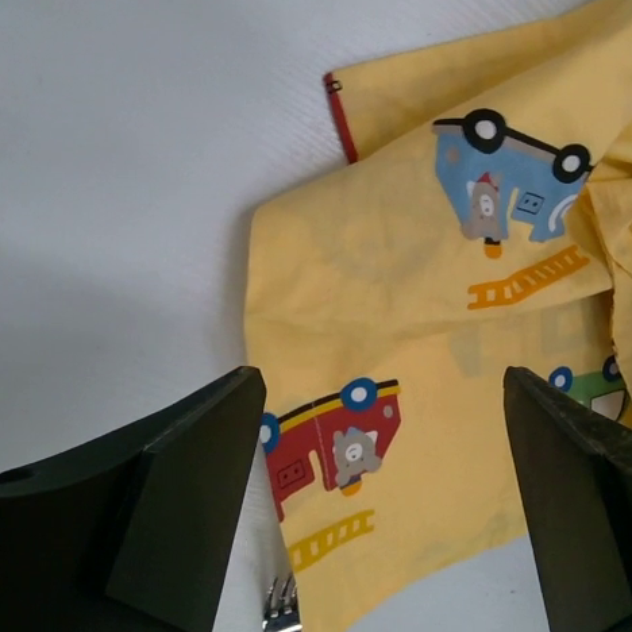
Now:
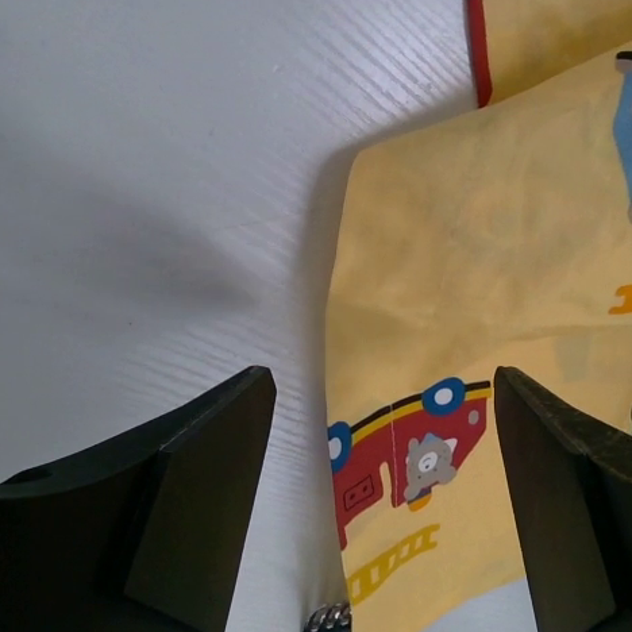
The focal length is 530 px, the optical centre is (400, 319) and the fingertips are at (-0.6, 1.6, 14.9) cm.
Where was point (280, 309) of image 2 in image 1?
[211, 329]
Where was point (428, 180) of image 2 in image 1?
[309, 221]
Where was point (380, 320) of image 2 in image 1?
[287, 329]
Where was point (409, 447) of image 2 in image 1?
[335, 439]
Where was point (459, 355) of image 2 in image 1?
[356, 353]
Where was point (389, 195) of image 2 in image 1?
[282, 234]
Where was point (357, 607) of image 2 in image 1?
[299, 575]
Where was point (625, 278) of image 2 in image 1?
[473, 280]
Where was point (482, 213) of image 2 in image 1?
[352, 241]
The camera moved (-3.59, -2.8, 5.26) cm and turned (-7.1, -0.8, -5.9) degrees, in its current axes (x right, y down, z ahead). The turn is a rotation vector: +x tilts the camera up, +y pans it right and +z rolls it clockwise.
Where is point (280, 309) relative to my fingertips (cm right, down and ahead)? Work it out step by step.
In image 1: (211, 329)
Lens distortion: small
Corrected for the turn = (211, 329) rotated by (7.1, 0.8, 5.9) degrees = (221, 244)
Shift in y = 244 - 309 = -65 px
Pixels from centre = 244 - 319 = -75 px
Depth = (focal length · move down - pixels from centre · move ahead) / shift = (530 · (-2.8) - (-75) · 5.26) / (-65) = (-1484 - (-394.5)) / (-65) = -1089.5 / (-65) = 16.8 cm
Right of the camera = (x - centre x) · depth / focal length = (280 - 400) · 16.8 / 530 = -3.8 cm
Down from the camera = (y - centre y) · depth / focal length = (309 - 319) · 16.8 / 530 = -0.3 cm
Offset = (right, down, depth) - fingertips = (-3.8, -0.3, 16.8) - (-0.6, 1.6, 14.9) = (-3.2, -1.9, 1.9) cm
Would closing now pinch that exact spot? no
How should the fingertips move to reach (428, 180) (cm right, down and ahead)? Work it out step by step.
In image 1: (309, 221)
Lens distortion: small
Corrected for the turn = (309, 221) rotated by (7.1, 0.8, 5.9) degrees = (328, 143)
Shift in x = 328 - 428 = -100 px
Pixels from centre = 328 - 400 = -72 px
Depth = (focal length · move right - pixels from centre · move ahead) / shift = (530 · (-3.59) - (-72) · 5.26) / (-100) = (-1902.7 - (-378.72)) / (-100) = -1523.98 / (-100) = 15.2 cm
Right of the camera = (x - centre x) · depth / focal length = (428 - 400) · 15.2 / 530 = 0.8 cm
Down from the camera = (y - centre y) · depth / focal length = (180 - 319) · 15.2 / 530 = -4.0 cm
Offset = (right, down, depth) - fingertips = (0.8, -4.0, 15.2) - (-0.6, 1.6, 14.9) = (1.4, -5.6, 0.3) cm
Would closing now pinch that exact spot? no
